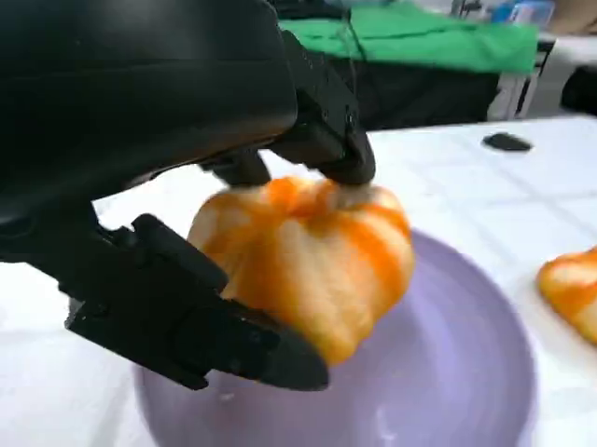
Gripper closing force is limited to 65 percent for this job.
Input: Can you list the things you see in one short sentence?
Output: I see black gripper fingers, an orange-and-cream item, a purple plate, a similar item to the right, a small dark object and a green cloth on a white tiled surface.
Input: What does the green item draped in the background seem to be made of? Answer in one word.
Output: Fabric
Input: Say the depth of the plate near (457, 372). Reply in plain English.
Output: The distance between the camera and the plate near (457, 372) comes out to 7.6 in.
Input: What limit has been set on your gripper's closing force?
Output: 65 percent
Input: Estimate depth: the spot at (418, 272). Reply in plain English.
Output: The spot at (418, 272) lies at roughly 9.8 in from the camera.
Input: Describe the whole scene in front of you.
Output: My black gripper is around a soft-looking orange-and-cream item above a round purple plate. The plate is on a white tiled surface, with another orange-and-cream item at the right edge and a small dark object further back. Behind the surface, a green cloth lies over something black.
